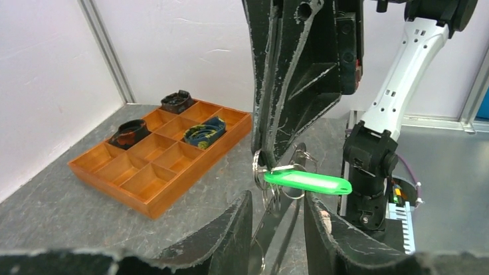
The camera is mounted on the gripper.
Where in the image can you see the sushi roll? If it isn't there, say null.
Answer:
null
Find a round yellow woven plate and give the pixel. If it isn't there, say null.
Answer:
null
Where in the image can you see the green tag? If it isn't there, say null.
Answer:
x=304, y=181
